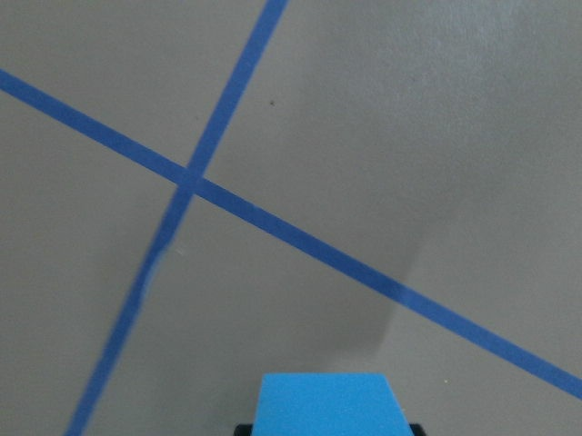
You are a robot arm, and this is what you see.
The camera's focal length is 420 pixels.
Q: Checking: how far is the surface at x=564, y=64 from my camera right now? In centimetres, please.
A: 21.8 centimetres
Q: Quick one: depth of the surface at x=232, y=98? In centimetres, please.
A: 22.5 centimetres
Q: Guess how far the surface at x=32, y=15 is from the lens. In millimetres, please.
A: 226 millimetres
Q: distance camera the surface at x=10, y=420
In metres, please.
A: 0.247 metres
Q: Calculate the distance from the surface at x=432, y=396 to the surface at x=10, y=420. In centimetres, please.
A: 24.6 centimetres
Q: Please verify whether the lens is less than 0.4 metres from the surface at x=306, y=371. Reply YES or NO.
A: YES
